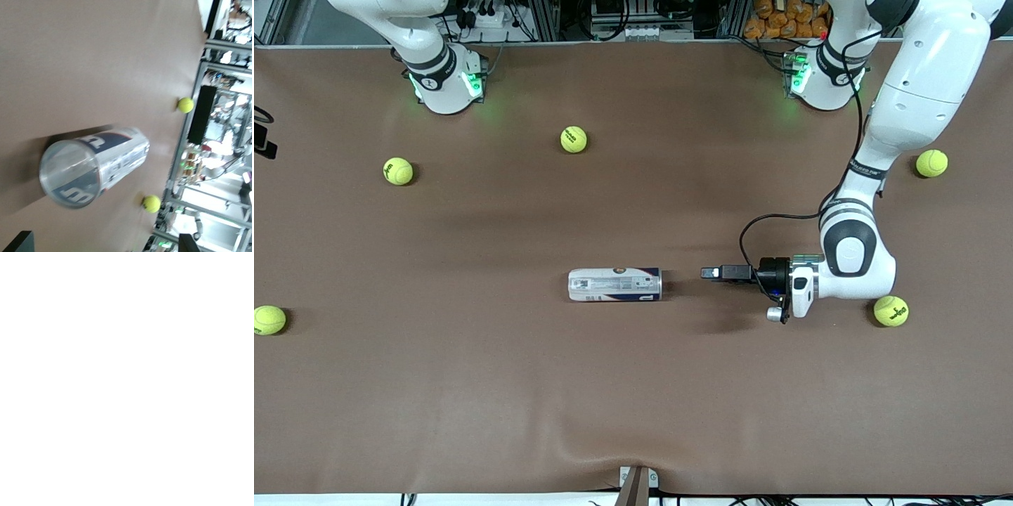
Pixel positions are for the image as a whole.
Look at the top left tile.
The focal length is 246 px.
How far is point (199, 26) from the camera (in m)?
1.058
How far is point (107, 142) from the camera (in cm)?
29.9
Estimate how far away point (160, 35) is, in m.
0.552
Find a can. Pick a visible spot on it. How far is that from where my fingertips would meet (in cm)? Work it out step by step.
Where the fingertips would meet: pixel (106, 246), depth ≈ 16.4 cm
Can: pixel (91, 164), depth ≈ 25.8 cm
Ahead = object depth − fingertip depth = 25.8 − 16.4 = 9.4 cm
Right of the fingertips ≈ -2.1 cm
Down from the fingertips ≈ -5.1 cm
Distance = √(ahead² + right² + down²) = √(9.4² + (-2.1)² + (-5.1)²) = 10.9 cm
